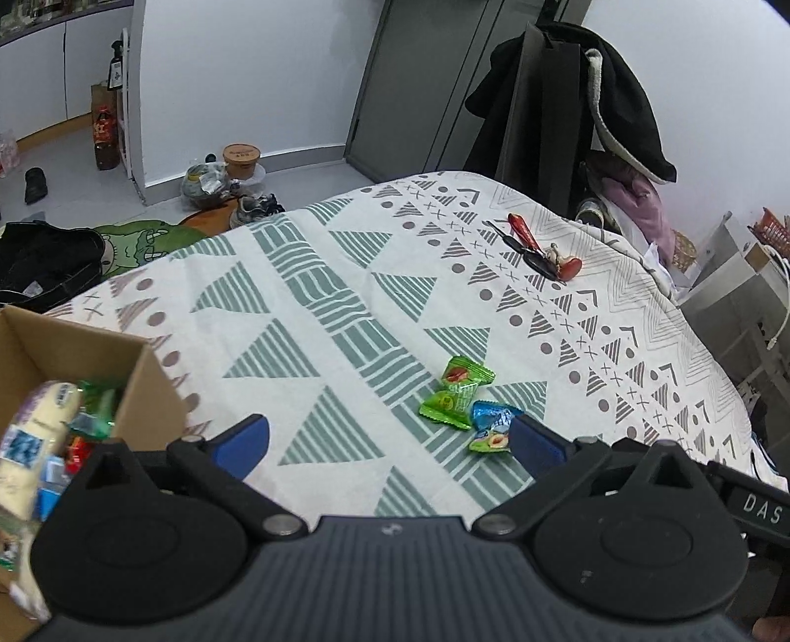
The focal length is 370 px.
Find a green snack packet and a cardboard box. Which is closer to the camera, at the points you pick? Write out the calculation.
Green snack packet: pixel (448, 406), depth ≈ 29.0 cm
Cardboard box: pixel (99, 362), depth ≈ 18.1 cm
Compare the depths: 18.1 < 29.0
Closer: cardboard box
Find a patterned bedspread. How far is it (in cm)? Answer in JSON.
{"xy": [325, 317], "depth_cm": 33.8}
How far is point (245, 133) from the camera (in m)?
1.166
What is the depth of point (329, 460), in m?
0.250
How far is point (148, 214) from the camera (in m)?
1.032
